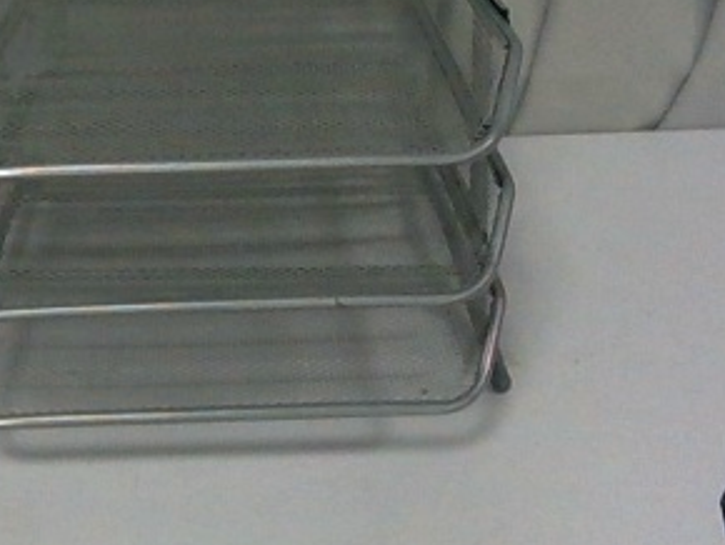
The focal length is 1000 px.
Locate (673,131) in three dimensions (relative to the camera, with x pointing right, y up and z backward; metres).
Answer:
(0.237, 0.110, -0.809)

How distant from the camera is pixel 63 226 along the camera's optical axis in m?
0.64

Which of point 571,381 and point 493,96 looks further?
point 571,381

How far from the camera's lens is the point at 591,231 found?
0.68 meters

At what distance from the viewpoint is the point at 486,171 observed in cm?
46.6

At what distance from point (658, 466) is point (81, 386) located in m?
0.29

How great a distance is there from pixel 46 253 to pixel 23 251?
16 millimetres

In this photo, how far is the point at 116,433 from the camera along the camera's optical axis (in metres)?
0.49

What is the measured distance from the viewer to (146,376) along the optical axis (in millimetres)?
528

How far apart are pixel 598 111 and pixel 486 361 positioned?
37.8 centimetres

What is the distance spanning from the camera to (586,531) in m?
0.46

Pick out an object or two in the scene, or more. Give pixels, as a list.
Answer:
- rack [206, 153]

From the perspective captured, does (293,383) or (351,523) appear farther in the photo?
(293,383)

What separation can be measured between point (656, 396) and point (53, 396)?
0.31 metres

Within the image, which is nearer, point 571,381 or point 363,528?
point 363,528

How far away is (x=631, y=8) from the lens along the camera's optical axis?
73.6 cm

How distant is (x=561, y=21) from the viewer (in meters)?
0.73

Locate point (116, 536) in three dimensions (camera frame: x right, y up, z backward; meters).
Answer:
(-0.110, -0.118, -0.436)
